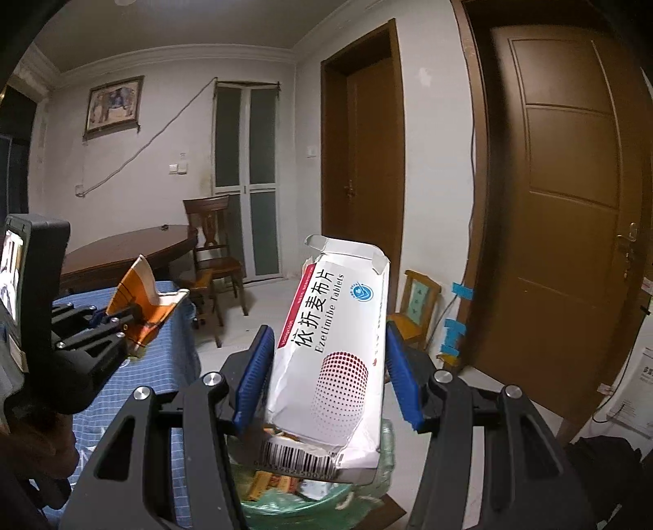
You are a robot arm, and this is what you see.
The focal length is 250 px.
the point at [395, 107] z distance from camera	1.3 metres
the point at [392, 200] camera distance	1.5 metres
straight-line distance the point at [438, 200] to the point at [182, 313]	1.1 metres
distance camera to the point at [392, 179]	1.5 metres
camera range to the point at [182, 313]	0.6 metres
